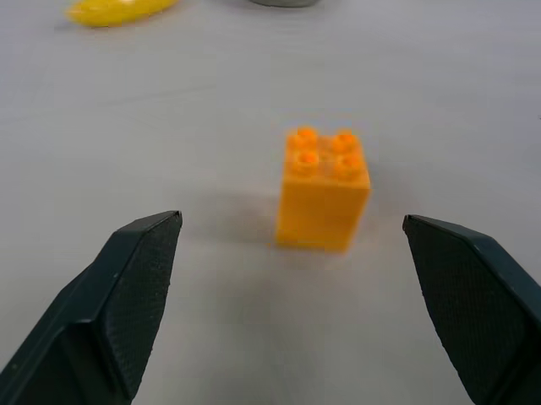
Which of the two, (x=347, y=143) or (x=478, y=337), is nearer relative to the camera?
(x=478, y=337)

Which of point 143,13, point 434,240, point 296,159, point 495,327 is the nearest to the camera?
point 495,327

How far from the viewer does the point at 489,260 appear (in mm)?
68

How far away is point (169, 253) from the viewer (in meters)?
0.089

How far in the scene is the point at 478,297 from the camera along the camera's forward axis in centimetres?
6.8

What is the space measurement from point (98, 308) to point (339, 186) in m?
0.088

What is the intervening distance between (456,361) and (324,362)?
0.039 m

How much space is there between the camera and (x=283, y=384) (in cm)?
9.5

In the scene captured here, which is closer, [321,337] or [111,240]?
[111,240]

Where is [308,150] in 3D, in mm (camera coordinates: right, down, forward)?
(15, -21, 133)

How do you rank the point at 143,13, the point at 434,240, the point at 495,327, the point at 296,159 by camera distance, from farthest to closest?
the point at 143,13, the point at 296,159, the point at 434,240, the point at 495,327

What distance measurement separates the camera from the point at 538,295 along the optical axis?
6.1cm

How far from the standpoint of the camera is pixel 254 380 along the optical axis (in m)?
0.094

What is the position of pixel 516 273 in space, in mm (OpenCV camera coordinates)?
(49, 14, 66)

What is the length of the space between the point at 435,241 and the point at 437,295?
0.53 inches

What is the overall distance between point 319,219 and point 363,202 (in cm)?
1.9

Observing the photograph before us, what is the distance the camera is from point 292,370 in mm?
98

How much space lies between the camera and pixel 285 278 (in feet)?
0.411

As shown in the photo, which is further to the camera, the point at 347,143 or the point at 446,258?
the point at 347,143

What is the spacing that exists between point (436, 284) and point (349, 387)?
0.038m

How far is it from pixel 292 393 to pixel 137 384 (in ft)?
0.146

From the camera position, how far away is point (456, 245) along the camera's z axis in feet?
0.249

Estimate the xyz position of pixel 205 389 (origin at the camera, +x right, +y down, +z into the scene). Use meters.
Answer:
(-0.017, 0.048, 0.085)
